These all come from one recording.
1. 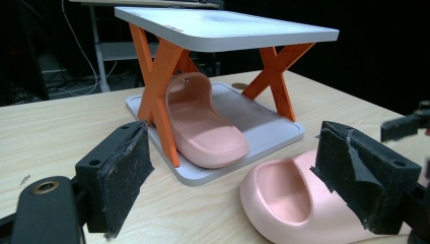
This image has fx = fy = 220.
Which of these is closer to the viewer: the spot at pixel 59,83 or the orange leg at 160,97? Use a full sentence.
Comparing the spot at pixel 59,83 with the orange leg at 160,97, the nearer to the camera is the orange leg at 160,97.
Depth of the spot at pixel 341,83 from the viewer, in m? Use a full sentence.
From the viewpoint of this photo, the spot at pixel 341,83 is 0.989 meters away.
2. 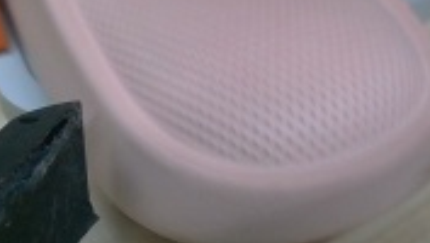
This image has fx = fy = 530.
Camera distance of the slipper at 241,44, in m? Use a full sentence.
From the viewpoint of this photo, the slipper at 241,44 is 0.128 meters away.
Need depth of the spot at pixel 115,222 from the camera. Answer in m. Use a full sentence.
The spot at pixel 115,222 appears at a camera distance of 0.128 meters.
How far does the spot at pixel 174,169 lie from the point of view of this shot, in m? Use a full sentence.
The spot at pixel 174,169 lies at roughly 0.095 meters from the camera.
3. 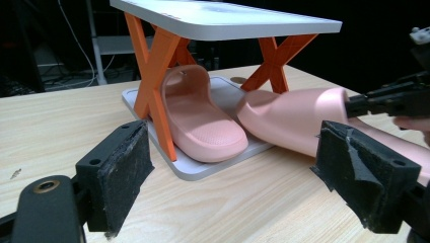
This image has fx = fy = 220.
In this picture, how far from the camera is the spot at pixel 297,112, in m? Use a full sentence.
From where the picture was taken, the spot at pixel 297,112 is about 0.266 meters away.
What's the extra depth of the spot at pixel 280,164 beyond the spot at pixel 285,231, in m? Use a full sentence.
From the viewpoint, the spot at pixel 280,164 is farther than the spot at pixel 285,231 by approximately 0.085 meters.
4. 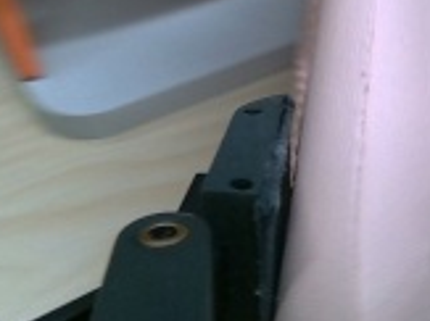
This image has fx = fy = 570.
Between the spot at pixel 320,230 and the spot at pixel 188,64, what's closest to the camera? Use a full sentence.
Looking at the spot at pixel 320,230 and the spot at pixel 188,64, the camera sits closer to the spot at pixel 320,230.
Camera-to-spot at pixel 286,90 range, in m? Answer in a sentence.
The distance from the camera to the spot at pixel 286,90 comes out to 0.239 meters.
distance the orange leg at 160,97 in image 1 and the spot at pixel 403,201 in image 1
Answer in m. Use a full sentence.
The distance of the orange leg at 160,97 in image 1 from the spot at pixel 403,201 in image 1 is about 0.250 meters.
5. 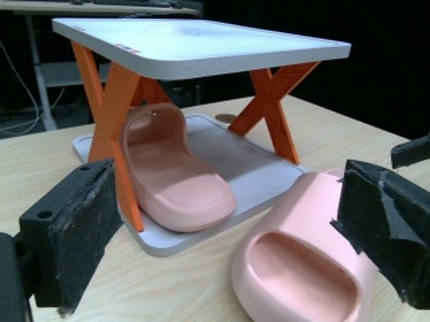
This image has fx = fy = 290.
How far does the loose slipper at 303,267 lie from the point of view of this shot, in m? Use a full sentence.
From the look of it, the loose slipper at 303,267 is 0.226 meters from the camera.
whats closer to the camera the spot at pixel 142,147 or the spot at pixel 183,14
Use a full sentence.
Between the spot at pixel 142,147 and the spot at pixel 183,14, the lens is nearest to the spot at pixel 142,147.
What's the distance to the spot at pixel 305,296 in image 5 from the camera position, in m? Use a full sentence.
The estimated depth of the spot at pixel 305,296 in image 5 from the camera is 0.205 meters.
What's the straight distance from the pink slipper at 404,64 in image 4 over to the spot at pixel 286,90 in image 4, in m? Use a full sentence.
distance from the pink slipper at 404,64 in image 4 to the spot at pixel 286,90 in image 4 is roughly 0.149 meters
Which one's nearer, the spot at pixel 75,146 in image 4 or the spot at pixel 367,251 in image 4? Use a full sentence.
Checking the spot at pixel 75,146 in image 4 against the spot at pixel 367,251 in image 4, the one with less depth is the spot at pixel 367,251 in image 4.
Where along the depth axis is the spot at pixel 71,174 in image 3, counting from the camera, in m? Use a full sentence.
The distance between the lens and the spot at pixel 71,174 in image 3 is 0.251 meters.
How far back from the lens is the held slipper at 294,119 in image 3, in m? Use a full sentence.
Seen from the camera, the held slipper at 294,119 in image 3 lies at a depth of 0.268 meters.
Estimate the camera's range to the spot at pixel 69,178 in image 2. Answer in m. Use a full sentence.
Relative to the camera, the spot at pixel 69,178 in image 2 sits at a depth of 0.087 meters.
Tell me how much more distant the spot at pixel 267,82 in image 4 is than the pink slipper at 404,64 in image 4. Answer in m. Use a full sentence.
The spot at pixel 267,82 in image 4 sits deeper in the scene than the pink slipper at 404,64 in image 4, by 0.153 meters.
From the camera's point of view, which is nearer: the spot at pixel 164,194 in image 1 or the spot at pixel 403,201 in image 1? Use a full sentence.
Between the spot at pixel 403,201 in image 1 and the spot at pixel 164,194 in image 1, the nearer to the camera turns out to be the spot at pixel 403,201 in image 1.
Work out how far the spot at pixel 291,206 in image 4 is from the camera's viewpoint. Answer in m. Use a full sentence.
The distance from the camera to the spot at pixel 291,206 in image 4 is 0.089 meters.
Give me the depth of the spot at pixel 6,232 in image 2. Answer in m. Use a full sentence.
In camera coordinates, the spot at pixel 6,232 in image 2 has a depth of 0.068 meters.
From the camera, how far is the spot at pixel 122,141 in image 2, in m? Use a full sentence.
From the lens, the spot at pixel 122,141 in image 2 is about 0.097 meters away.
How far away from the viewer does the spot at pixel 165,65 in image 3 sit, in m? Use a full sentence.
Relative to the camera, the spot at pixel 165,65 in image 3 sits at a depth of 0.233 meters.
